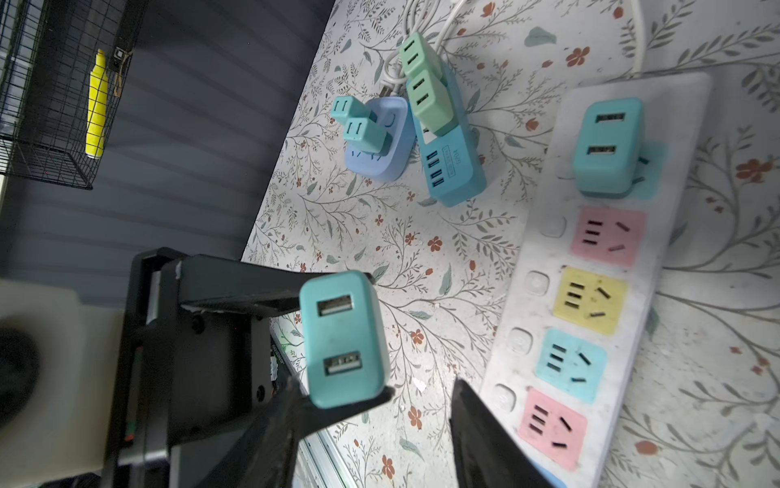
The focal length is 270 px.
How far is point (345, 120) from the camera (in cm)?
34.0
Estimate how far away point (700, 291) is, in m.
0.169
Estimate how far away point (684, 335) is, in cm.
17.0
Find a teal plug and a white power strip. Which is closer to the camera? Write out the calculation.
Teal plug: pixel (345, 344), depth ~ 9.1 cm
White power strip: pixel (564, 216), depth ~ 19.9 cm
Compare the depths: 9.1 < 19.9
Closer: teal plug
